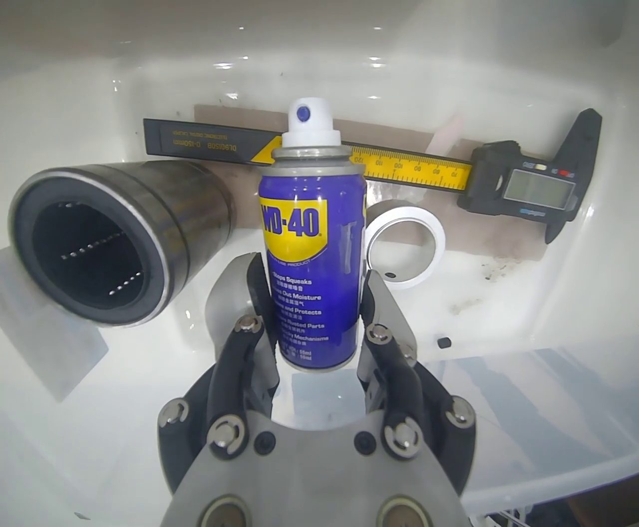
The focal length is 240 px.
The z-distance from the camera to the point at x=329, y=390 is 18.5 cm.
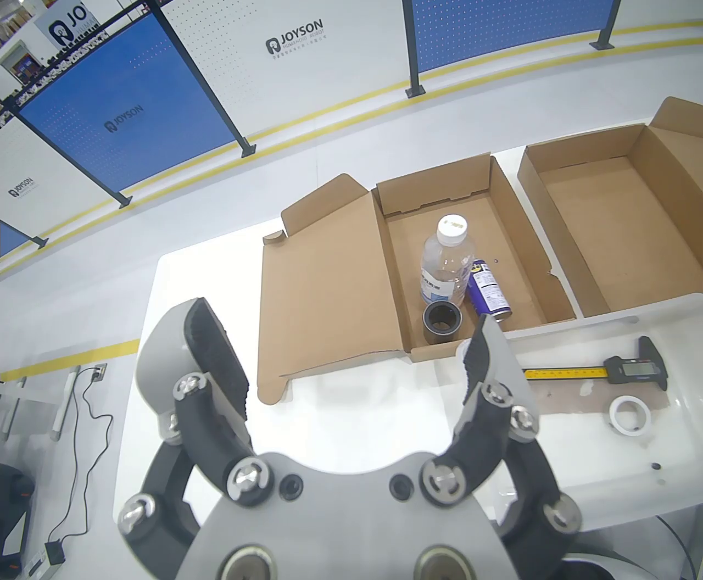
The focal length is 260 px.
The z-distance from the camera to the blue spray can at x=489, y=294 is 37.1 cm.
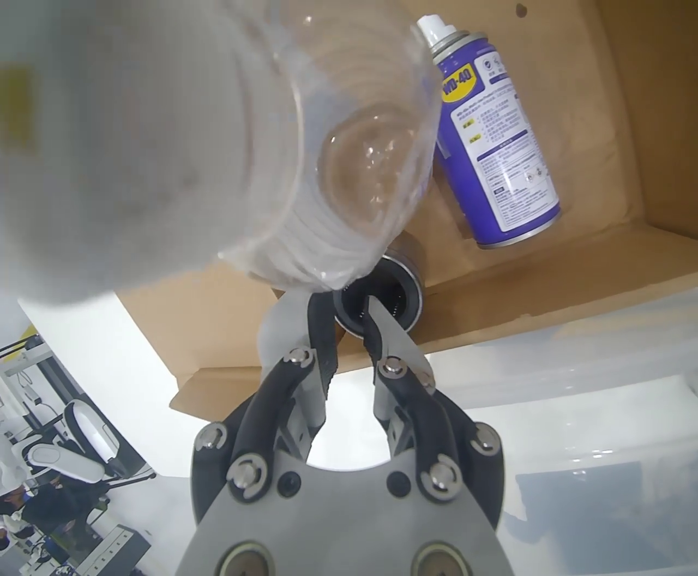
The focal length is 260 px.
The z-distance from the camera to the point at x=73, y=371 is 45.0 cm.
